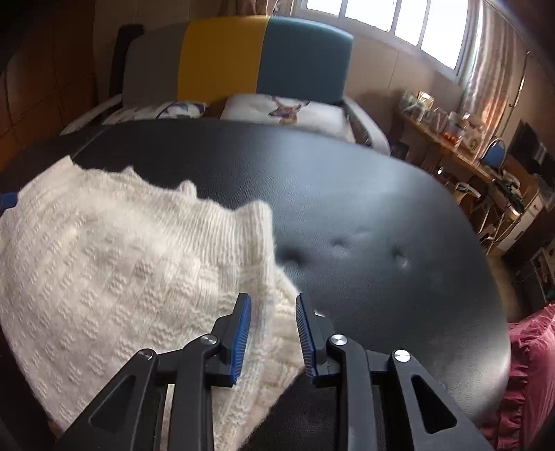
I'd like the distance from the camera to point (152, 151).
Roughly 11.8 in.
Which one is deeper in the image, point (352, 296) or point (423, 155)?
I think point (423, 155).
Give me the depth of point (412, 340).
6.3 in from the camera.
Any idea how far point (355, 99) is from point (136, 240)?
Somewhere around 49.4 in.
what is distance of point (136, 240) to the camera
5.7 in or so.
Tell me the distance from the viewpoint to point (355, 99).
That's 36.8 in.
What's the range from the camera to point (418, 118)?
Roughly 30.4 in.
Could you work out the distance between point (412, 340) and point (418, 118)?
Roughly 44.5 in in a straight line.
